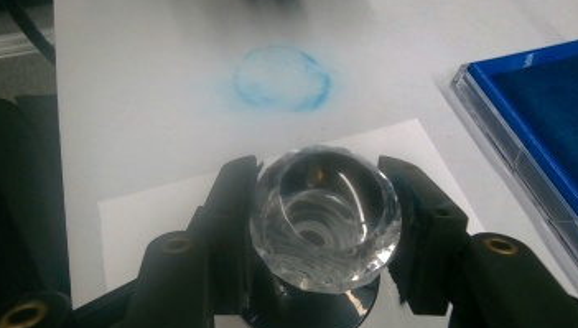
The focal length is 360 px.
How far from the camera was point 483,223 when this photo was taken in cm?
14.9

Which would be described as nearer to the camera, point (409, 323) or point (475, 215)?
point (409, 323)

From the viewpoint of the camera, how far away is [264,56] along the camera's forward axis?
19.1 cm

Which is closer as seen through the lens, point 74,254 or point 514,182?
point 74,254

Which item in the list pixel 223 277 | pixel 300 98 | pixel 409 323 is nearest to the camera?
pixel 223 277

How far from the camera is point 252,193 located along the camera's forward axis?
9.1cm

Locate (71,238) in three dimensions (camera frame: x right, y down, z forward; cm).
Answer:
(-8.3, 2.8, 13.5)

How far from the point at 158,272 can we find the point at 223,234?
0.052 feet

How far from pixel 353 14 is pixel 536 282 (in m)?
0.188

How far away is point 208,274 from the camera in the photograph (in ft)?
0.213

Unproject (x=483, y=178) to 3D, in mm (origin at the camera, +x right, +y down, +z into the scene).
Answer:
(88, 7, 161)

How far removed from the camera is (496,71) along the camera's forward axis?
6.89 inches

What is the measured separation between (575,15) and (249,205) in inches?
10.13

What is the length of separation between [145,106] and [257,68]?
58mm

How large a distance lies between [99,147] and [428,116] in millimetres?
154

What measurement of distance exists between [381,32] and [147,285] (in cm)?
19.1

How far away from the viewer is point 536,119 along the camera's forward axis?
0.531 ft

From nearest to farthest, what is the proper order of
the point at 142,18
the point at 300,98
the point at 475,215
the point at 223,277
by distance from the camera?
the point at 223,277, the point at 475,215, the point at 300,98, the point at 142,18

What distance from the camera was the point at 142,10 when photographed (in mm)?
203

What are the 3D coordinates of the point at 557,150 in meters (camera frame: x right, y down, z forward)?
(0.115, -0.006, 0.154)

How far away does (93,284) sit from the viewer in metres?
0.127

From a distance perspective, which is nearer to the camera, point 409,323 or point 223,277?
point 223,277

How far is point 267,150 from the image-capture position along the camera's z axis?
161mm
